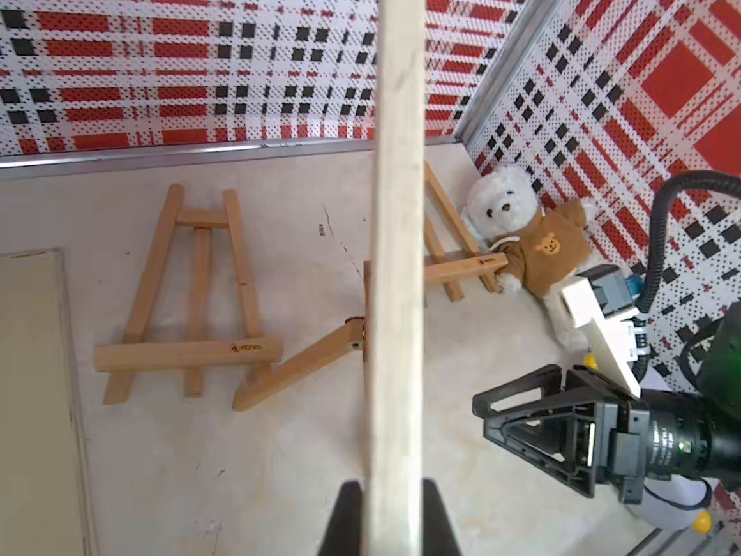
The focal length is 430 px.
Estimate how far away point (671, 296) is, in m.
0.66
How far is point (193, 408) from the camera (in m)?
0.49
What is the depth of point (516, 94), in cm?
83.9
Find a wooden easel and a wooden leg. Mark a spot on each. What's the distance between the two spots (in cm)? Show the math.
Wooden easel: at (256, 350), depth ≈ 50.1 cm
Wooden leg: at (154, 268), depth ≈ 53.0 cm
Difference in the image plane ≈ 16.2 cm
Depth difference = 53.0 − 50.1 = 2.9 cm
Total distance = √(difference in the image plane² + depth difference²) = √(16.2² + 2.9²) = 16.5 cm
